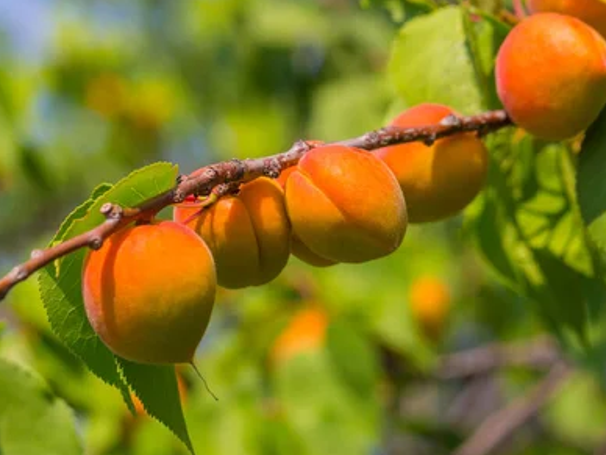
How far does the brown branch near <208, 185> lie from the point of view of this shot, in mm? 513 mm
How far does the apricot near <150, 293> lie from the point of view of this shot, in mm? 490 mm
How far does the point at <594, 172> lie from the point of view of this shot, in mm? 579 mm
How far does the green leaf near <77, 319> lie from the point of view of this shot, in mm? 537 mm
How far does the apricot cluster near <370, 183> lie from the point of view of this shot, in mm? 526 mm
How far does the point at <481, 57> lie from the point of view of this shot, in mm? 642 mm
